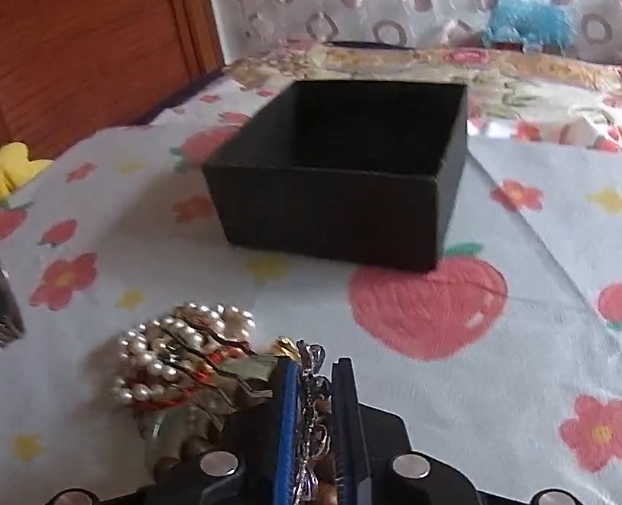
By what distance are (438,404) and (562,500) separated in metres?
0.115

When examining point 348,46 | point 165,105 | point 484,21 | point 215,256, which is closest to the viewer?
point 215,256

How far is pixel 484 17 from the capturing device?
1757 mm

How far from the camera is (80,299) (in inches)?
10.36

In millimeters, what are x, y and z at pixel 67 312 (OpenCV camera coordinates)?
(-146, 36, 255)

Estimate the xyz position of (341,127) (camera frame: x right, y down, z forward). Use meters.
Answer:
(0.022, -0.089, 0.329)

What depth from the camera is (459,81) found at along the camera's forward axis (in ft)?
3.759

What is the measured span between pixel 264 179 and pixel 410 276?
3.51 inches

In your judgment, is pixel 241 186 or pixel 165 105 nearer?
pixel 241 186

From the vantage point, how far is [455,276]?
231mm

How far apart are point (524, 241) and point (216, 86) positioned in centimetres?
110.2

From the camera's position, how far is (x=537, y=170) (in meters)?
0.293

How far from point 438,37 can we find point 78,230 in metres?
1.966

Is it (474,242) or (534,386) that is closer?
(534,386)

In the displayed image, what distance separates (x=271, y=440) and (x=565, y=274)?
7.60 inches

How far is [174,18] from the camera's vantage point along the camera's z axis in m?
1.225

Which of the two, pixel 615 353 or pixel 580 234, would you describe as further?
pixel 580 234

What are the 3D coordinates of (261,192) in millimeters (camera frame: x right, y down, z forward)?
(-25, -31, 241)

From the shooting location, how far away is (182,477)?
73 mm

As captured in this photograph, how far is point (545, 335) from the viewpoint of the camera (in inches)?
7.55

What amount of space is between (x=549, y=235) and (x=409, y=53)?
123.0cm

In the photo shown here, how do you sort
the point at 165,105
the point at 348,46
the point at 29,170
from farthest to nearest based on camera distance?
1. the point at 348,46
2. the point at 165,105
3. the point at 29,170

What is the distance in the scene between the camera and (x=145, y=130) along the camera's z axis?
459 mm
